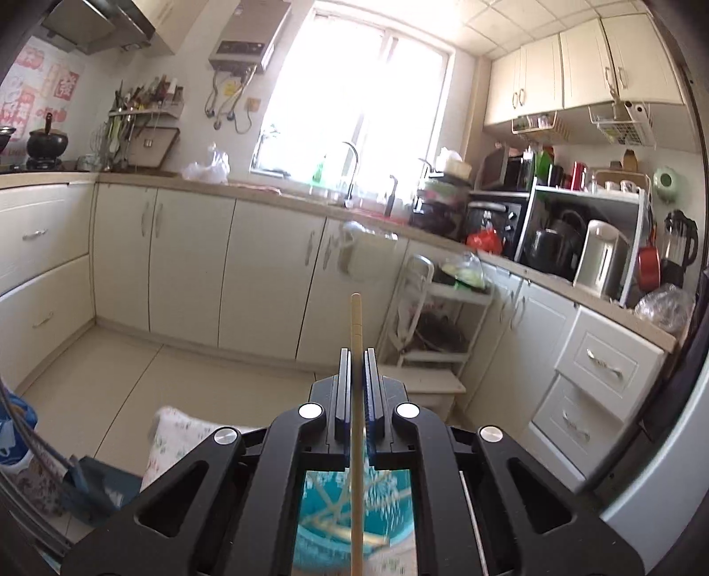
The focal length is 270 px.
Between the sink tap seen at [350, 193] and the teal basket seen at [386, 496], the more distant from the lens is the sink tap.
With the spot at [233, 362] set to zero depth, the spot at [474, 74] sits at 23 cm.
The spot at [263, 174] is at a depth of 143 cm.
